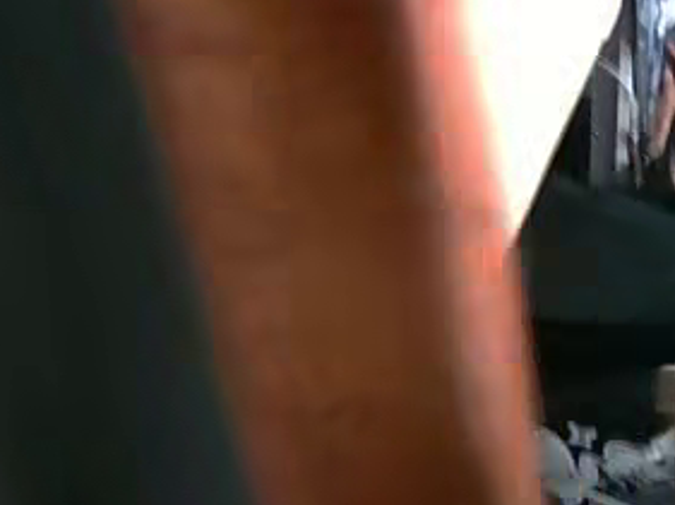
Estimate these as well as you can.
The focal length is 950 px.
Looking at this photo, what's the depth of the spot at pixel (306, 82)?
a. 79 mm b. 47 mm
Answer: b. 47 mm
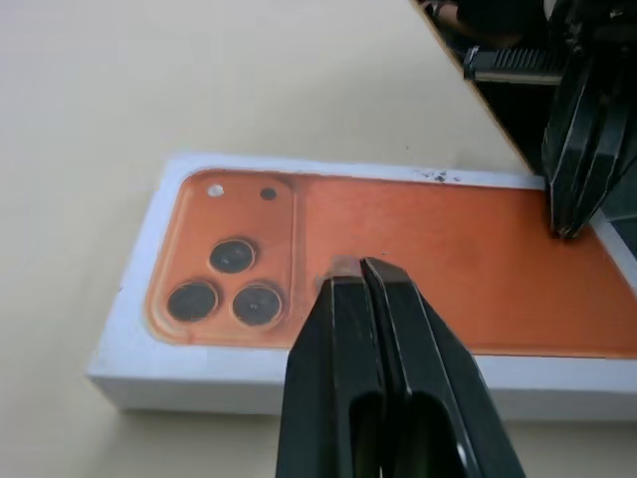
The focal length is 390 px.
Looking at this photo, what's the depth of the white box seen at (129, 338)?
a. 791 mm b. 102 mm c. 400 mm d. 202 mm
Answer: b. 102 mm
